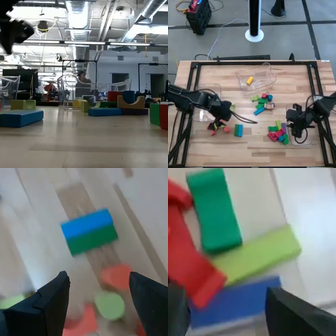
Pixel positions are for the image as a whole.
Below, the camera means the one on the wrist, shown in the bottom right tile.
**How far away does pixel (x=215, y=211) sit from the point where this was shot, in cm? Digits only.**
24.0

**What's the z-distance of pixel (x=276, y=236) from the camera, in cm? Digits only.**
24.3

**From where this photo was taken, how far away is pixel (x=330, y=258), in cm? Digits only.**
25.4

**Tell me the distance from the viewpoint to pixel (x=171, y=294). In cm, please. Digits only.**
9.3

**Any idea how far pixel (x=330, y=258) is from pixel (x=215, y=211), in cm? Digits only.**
9.7

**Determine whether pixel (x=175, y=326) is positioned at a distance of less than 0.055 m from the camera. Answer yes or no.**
No.

